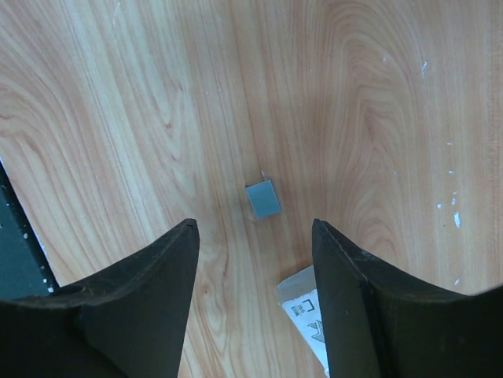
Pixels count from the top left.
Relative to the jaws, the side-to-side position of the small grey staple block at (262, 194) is 0.4 in to the right.
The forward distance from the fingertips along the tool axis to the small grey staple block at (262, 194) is 0.7 in.
